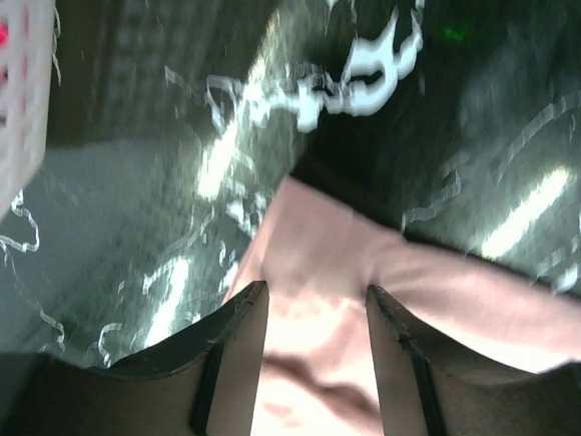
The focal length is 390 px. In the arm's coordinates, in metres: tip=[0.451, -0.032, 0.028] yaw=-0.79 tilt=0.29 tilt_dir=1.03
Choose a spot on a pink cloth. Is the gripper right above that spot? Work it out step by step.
Pink cloth: pixel (317, 253)
Going straight down, the gripper lands at: (317, 293)
Gap right in the image: about 0.001 m
Gap up in the image: about 0.018 m
Image right, in the arm's axes = (cos(yaw), sin(yaw)) = (cos(-0.79), sin(-0.79)) = (0.704, -0.710)
Image up, in the arm's axes = (-sin(yaw), cos(yaw)) = (0.710, 0.704)
Move = gap right * image right + gap up * image up = 0.001 * (0.704, -0.710) + 0.018 * (0.710, 0.704) = (0.013, 0.012) m
Goal = tip + move = (0.451, -0.032) + (0.013, 0.012) = (0.464, -0.020) m
Distance to move = sqrt(0.013^2 + 0.012^2) = 0.018 m
Lined up (within 0.02 m)? 0.018 < 0.02, so yes
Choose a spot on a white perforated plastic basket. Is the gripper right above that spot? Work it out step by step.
White perforated plastic basket: pixel (25, 19)
Going straight down, the gripper lands at: (317, 293)
Gap right in the image: about -0.066 m
Gap up in the image: about 0.092 m
Image right, in the arm's axes = (cos(yaw), sin(yaw)) = (cos(-0.79), sin(-0.79)) = (0.704, -0.710)
Image up, in the arm's axes = (-sin(yaw), cos(yaw)) = (0.710, 0.704)
Move = gap right * image right + gap up * image up = -0.066 * (0.704, -0.710) + 0.092 * (0.710, 0.704) = (0.019, 0.112) m
Goal = tip + move = (0.451, -0.032) + (0.019, 0.112) = (0.470, 0.080) m
Distance to move = sqrt(0.019^2 + 0.112^2) = 0.114 m
Lined up (within 0.02 m)? 0.114 >= 0.02, so no
